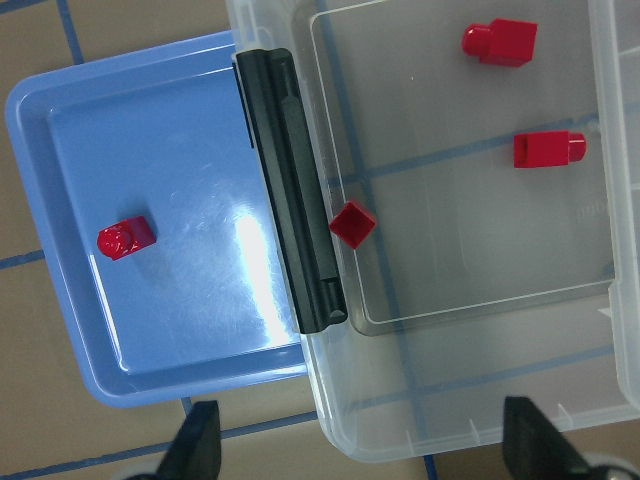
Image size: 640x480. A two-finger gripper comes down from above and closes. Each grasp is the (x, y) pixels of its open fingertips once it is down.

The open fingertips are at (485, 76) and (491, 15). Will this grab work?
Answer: Yes

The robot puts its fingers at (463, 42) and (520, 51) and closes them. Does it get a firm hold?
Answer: No

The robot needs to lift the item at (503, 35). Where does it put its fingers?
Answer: [[487, 76], [496, 16]]

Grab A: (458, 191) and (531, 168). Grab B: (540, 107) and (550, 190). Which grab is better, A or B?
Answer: B

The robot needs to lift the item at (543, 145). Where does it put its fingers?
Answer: [[543, 177], [546, 122]]

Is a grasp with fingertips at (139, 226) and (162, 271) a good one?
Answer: No

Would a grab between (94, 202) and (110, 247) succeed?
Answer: No

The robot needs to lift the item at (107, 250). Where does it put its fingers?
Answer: [[98, 256], [155, 220]]

